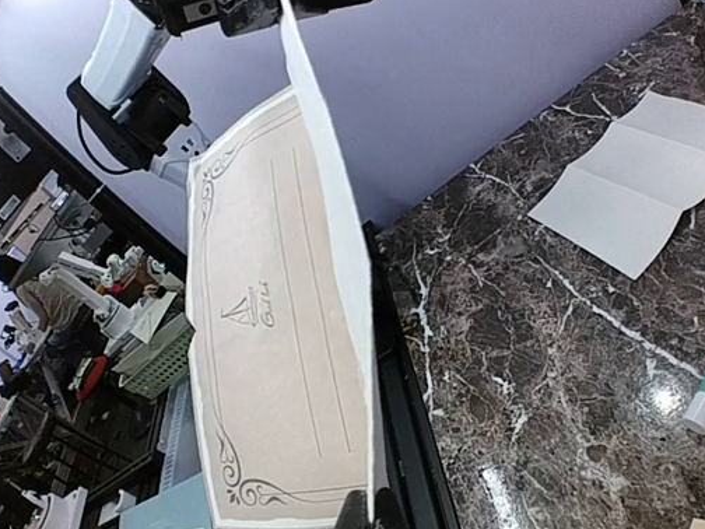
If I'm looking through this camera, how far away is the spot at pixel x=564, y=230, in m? about 0.493 m
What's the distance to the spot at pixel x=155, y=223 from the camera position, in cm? about 76.4 cm
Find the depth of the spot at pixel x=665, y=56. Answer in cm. about 55.0 cm
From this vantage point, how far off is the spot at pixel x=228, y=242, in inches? about 8.3 in
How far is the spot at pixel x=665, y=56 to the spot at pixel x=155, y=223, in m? about 0.846 m
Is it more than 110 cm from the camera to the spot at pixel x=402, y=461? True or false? false
